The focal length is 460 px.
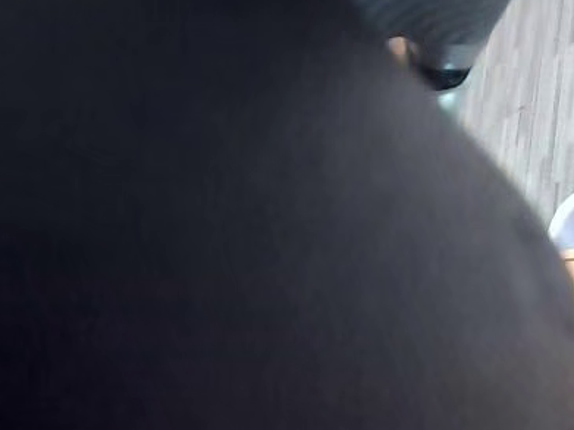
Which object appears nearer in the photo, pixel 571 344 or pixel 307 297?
pixel 307 297

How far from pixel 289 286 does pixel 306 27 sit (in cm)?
5.5

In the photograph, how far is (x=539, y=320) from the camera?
0.336ft

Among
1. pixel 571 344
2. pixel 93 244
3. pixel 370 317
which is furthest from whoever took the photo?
pixel 571 344

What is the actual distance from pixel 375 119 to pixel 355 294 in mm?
38

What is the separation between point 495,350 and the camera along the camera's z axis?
93 mm

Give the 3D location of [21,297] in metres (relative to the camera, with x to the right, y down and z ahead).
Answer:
(-0.026, 0.008, 0.044)

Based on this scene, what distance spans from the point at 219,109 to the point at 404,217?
0.046m

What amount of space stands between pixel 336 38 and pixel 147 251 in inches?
2.59

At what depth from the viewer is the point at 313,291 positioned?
0.065 meters

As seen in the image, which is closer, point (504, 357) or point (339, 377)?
point (339, 377)

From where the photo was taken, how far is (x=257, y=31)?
80 mm

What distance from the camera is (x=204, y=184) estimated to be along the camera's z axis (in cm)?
5.8

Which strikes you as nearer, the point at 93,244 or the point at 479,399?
the point at 93,244

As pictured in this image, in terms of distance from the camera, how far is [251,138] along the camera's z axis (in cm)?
6.9

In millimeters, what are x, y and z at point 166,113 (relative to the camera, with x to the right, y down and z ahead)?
(-15, -12, 58)

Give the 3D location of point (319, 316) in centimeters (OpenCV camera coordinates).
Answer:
(0.4, 1.4, 6.3)

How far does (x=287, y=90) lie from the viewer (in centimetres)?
8.3

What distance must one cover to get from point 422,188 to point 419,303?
0.024 m

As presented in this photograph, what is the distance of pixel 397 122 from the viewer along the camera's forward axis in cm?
9.7

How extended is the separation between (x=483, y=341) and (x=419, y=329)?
19 millimetres

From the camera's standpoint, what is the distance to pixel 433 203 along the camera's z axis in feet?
0.317

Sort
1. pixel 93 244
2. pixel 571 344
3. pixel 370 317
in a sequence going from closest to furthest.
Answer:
pixel 93 244
pixel 370 317
pixel 571 344
